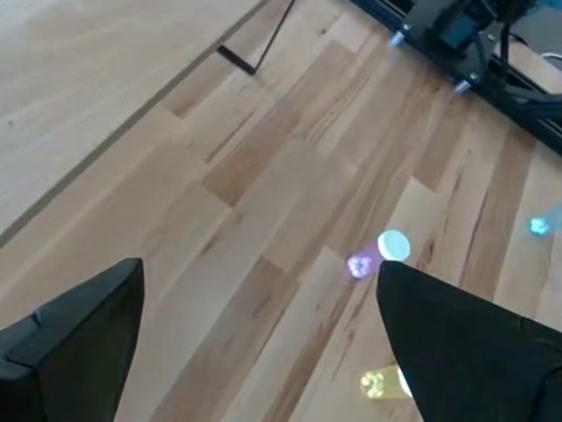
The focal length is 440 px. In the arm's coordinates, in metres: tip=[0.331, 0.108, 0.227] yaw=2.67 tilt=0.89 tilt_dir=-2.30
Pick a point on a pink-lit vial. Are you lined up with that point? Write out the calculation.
Pink-lit vial: pixel (392, 248)
Spot straight below the gripper: (145, 388)
Gap right in the image: about 0.182 m
Gap up in the image: about 0.104 m
Image right, in the arm's axes = (cos(yaw), sin(yaw)) = (cos(2.67), sin(2.67)) = (-0.891, 0.454)
Image up, in the arm's axes = (-sin(yaw), cos(yaw)) = (-0.454, -0.891)
Move = gap right * image right + gap up * image up = 0.182 * (-0.891, 0.454) + 0.104 * (-0.454, -0.891) = (-0.209, -0.010) m
Target = tip + move = (0.331, 0.108) + (-0.209, -0.010) = (0.122, 0.098) m
Length of the move = sqrt((-0.209)^2 + (-0.010)^2) = 0.209 m
Lined up (within 0.02 m)? 0.209 >= 0.02, so no
